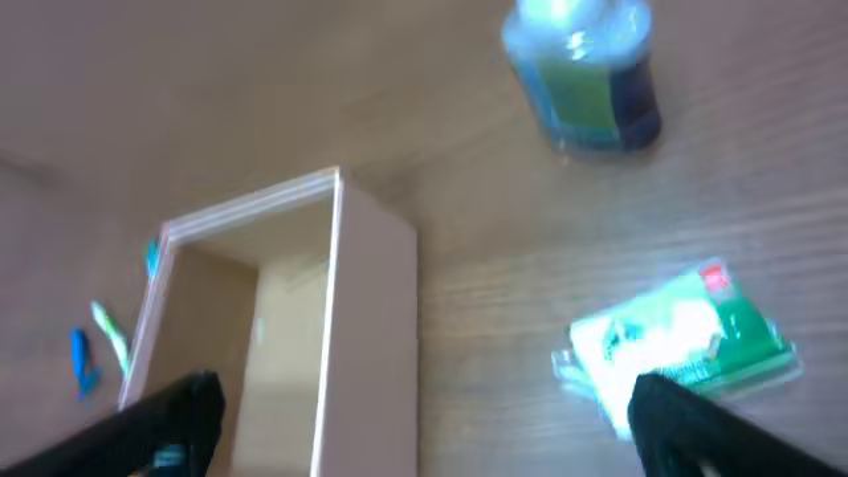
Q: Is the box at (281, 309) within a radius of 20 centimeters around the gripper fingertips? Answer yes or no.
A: No.
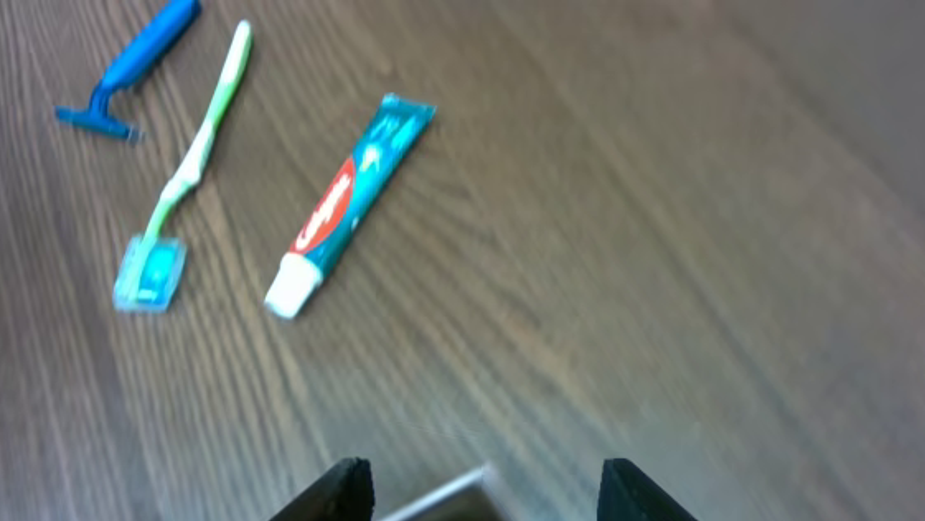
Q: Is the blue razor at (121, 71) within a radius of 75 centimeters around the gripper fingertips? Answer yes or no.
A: Yes.
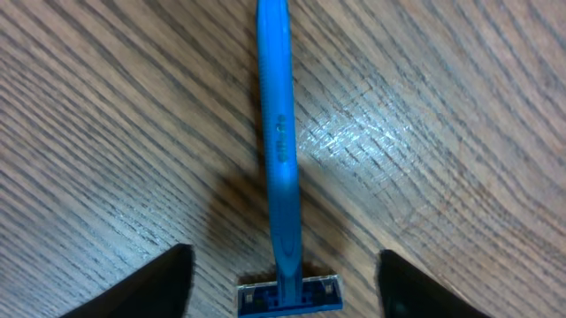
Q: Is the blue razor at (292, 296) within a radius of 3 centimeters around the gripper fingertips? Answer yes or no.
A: Yes.
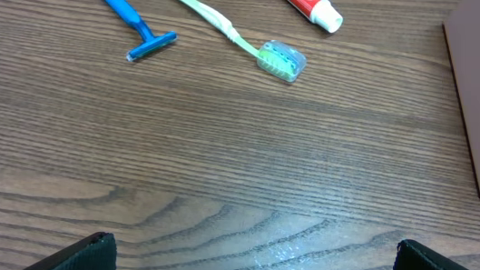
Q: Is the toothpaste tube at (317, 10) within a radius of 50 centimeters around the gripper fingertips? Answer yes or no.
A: Yes.
